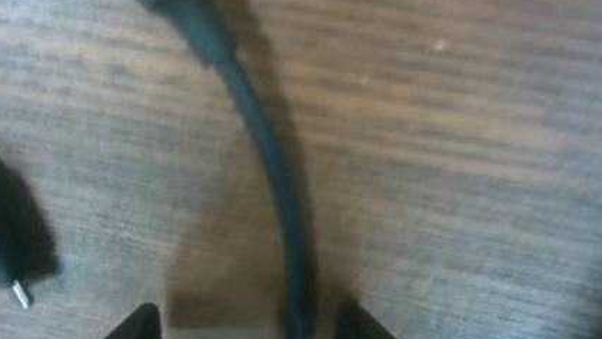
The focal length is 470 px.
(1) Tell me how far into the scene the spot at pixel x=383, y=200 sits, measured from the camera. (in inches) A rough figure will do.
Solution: About 3 inches from the camera.
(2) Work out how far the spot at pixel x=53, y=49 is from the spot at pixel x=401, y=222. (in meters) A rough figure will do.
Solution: Around 0.07 meters.
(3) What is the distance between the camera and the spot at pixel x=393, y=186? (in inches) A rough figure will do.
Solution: Depth: 3 inches.
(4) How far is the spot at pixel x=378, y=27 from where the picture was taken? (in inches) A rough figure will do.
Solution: Close to 3 inches.
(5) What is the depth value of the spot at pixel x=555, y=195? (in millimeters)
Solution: Its depth is about 87 millimeters.
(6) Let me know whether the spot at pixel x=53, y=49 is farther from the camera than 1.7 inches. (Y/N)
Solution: Y
